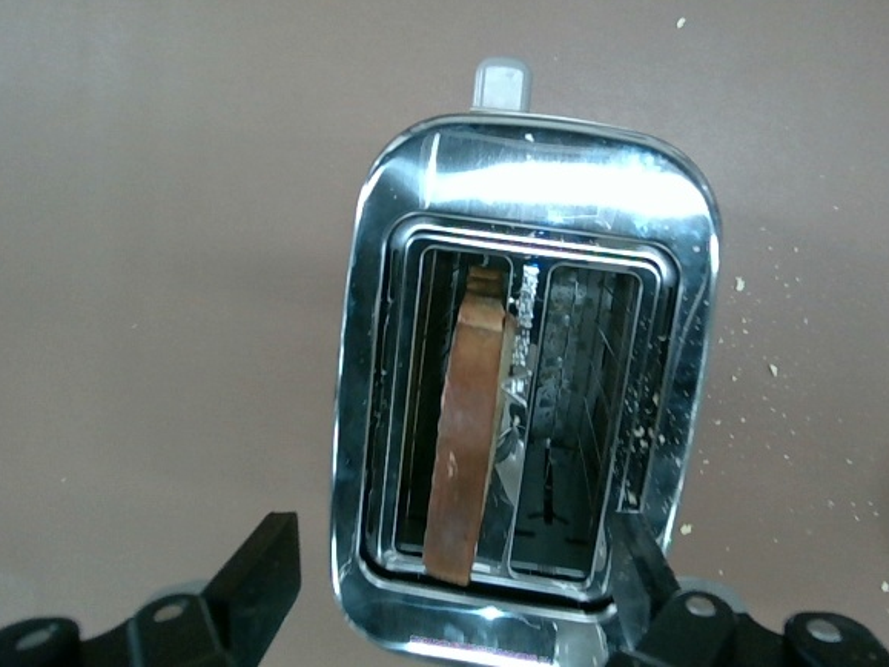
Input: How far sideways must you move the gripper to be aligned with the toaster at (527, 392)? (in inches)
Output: Probably 1.0in to the right.
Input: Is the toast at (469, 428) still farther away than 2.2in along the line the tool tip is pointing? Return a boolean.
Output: false
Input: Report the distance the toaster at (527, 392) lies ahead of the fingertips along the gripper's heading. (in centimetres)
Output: Approximately 8.5cm.
